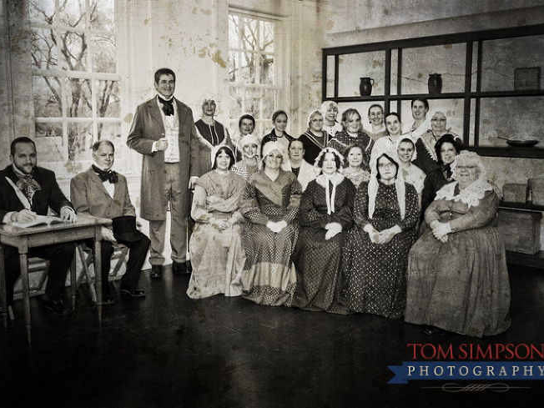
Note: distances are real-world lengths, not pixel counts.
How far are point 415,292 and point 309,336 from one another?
85cm

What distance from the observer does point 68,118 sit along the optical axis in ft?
15.1

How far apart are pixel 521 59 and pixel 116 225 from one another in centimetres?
422

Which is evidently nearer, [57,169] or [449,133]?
[57,169]

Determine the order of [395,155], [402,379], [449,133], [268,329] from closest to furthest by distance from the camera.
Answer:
[402,379], [268,329], [395,155], [449,133]

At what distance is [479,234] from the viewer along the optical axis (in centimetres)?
378

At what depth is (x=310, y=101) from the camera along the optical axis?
589cm

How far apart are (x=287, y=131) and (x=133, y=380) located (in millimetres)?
3291

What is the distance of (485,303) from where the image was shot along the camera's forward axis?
3.75 metres

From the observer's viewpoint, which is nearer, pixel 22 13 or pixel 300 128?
pixel 22 13

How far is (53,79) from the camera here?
177 inches

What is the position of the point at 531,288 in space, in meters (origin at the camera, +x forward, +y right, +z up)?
(4.78, 2.27, -0.74)

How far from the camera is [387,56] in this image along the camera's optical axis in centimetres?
562

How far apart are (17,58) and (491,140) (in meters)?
4.57

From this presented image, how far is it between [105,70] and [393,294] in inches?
122

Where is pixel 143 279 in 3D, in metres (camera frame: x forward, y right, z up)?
(5.13, -1.21, -0.71)

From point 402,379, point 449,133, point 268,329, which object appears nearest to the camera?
point 402,379

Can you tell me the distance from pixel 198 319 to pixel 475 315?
1976 millimetres

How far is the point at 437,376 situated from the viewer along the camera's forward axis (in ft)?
10.4

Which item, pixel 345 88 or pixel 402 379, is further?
pixel 345 88

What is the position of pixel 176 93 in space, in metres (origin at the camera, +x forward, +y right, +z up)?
(5.28, -0.92, 1.06)

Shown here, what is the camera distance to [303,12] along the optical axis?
5.65 m

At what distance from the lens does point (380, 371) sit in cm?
323
